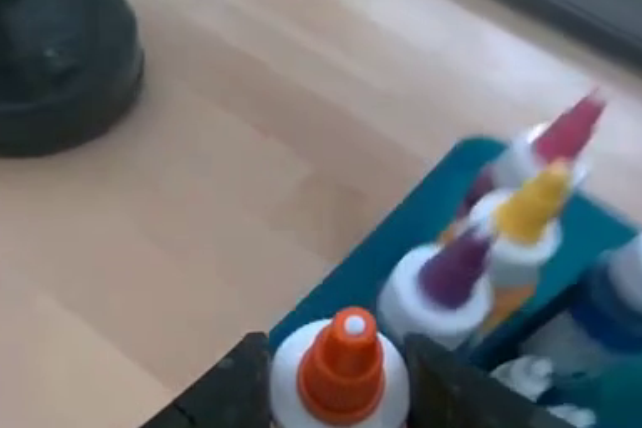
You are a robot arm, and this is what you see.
Question: To get the small bottle located at (435, 300) sharp after focusing on the orange-red cap located at (341, 371), would the focus have to move closer in?
Answer: no

Question: To get the orange-red cap located at (341, 371) sharp after focusing on the small bottle located at (435, 300), would the focus have to move farther out?
Answer: no

